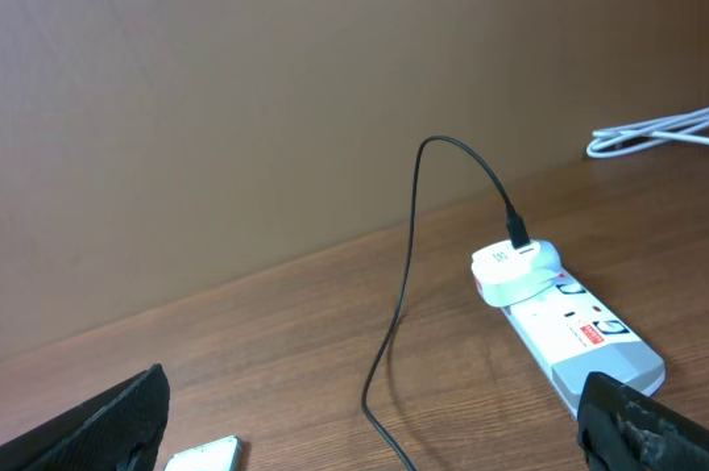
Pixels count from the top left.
With respect to the fingers, the white plug at (514,271) is located on the right.
The remaining forward travel before the fingers are even with the white plug at (514,271) is 23 cm.
